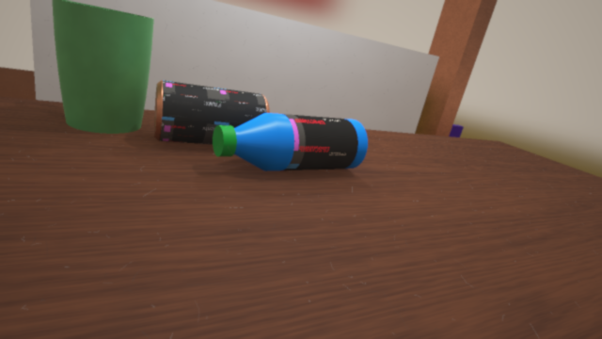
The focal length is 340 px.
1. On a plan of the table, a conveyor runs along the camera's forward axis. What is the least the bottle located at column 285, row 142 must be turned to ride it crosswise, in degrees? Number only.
32
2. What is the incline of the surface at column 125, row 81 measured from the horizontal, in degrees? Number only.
86
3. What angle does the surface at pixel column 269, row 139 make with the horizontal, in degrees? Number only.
69
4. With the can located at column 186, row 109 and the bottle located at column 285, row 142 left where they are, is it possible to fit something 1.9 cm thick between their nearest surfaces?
Nope
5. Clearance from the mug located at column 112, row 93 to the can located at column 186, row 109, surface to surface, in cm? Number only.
1.2
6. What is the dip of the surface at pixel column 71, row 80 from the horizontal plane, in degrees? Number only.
85
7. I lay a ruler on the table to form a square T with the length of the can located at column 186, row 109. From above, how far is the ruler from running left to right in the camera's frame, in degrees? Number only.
63
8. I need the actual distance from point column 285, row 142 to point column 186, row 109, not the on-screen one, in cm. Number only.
11.3
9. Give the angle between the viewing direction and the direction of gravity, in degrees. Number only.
70
